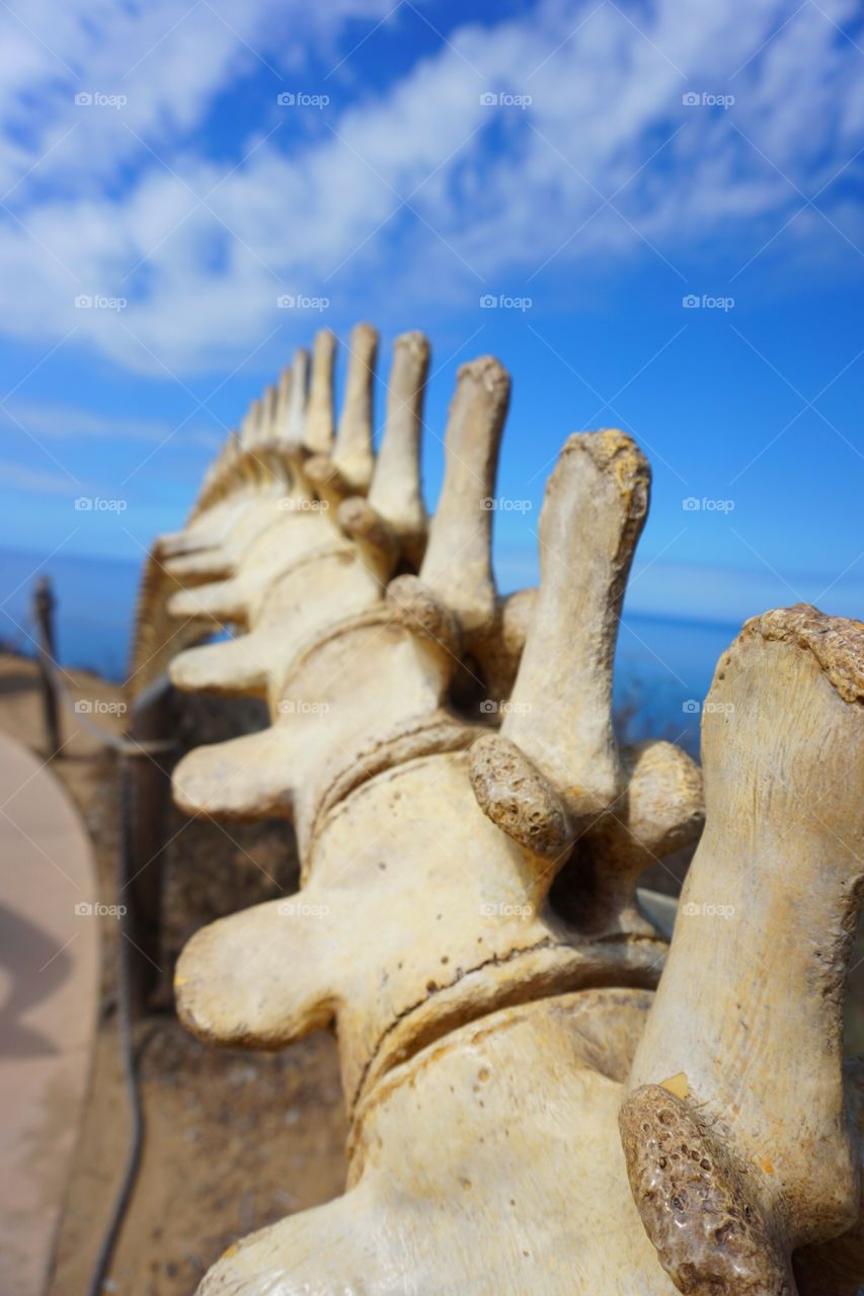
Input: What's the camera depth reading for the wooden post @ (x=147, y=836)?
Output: 2.85 m
